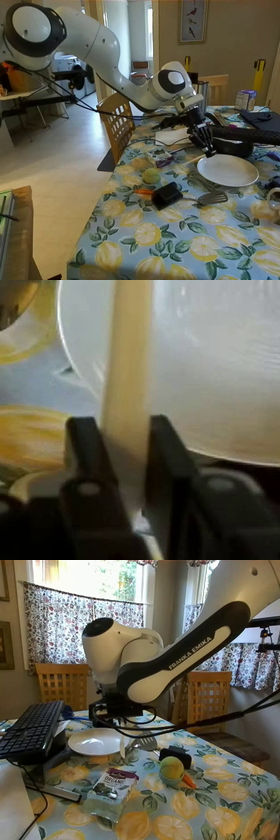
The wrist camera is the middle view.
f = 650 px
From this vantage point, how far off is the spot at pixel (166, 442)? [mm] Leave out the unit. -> 155
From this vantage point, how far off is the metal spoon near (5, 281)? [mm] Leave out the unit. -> 260
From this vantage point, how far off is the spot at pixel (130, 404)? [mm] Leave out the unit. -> 160
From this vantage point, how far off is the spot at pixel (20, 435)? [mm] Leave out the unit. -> 391
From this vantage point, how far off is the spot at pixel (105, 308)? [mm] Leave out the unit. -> 256
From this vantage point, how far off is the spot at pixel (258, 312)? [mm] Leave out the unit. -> 285
